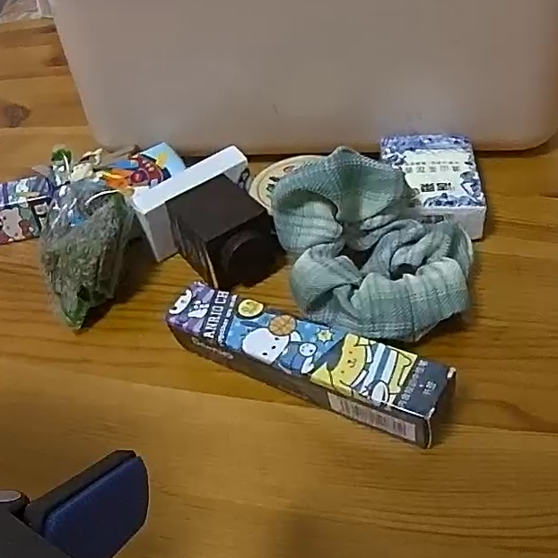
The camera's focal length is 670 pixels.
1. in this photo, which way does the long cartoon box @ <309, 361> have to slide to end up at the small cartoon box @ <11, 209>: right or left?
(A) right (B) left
(B) left
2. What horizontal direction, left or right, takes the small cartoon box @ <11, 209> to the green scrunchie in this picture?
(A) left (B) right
(B) right
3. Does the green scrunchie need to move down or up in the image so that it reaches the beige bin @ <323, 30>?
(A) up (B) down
(A) up
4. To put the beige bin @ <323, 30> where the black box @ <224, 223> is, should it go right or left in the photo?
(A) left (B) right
(A) left
